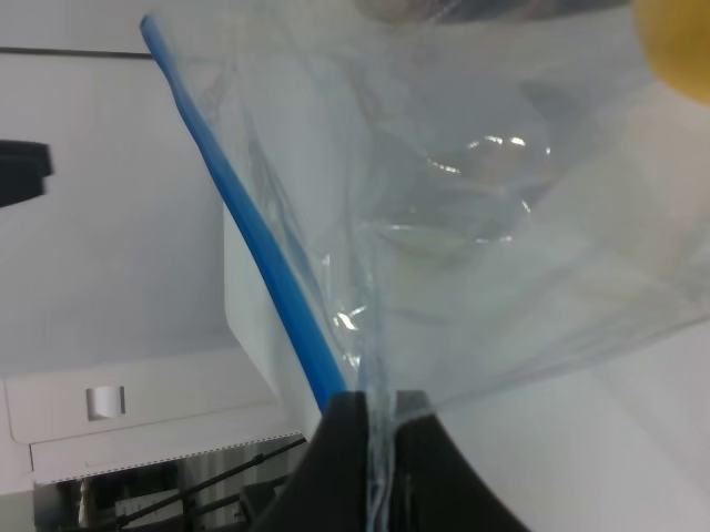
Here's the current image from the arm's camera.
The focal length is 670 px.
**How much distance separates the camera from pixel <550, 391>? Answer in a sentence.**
The depth is 298 mm.

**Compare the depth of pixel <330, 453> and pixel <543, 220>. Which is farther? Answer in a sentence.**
Pixel <543, 220> is the farther one.

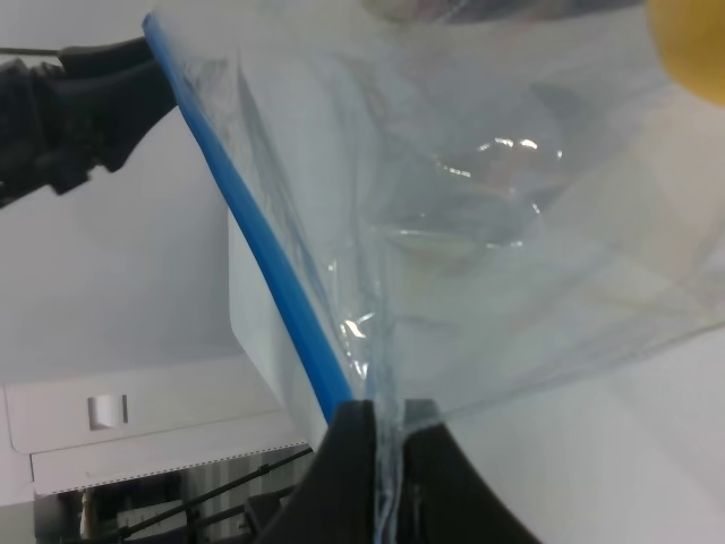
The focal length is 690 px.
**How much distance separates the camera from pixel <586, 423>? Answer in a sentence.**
The depth is 292 mm.

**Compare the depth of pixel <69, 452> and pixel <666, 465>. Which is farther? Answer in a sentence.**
Pixel <69, 452> is the farther one.

